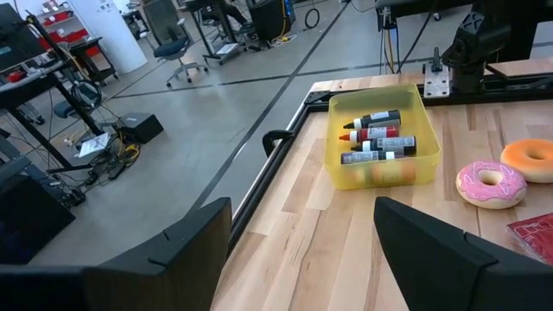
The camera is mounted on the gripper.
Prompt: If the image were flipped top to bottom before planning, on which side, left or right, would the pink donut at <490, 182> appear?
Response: right

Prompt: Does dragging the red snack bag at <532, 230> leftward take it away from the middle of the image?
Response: no

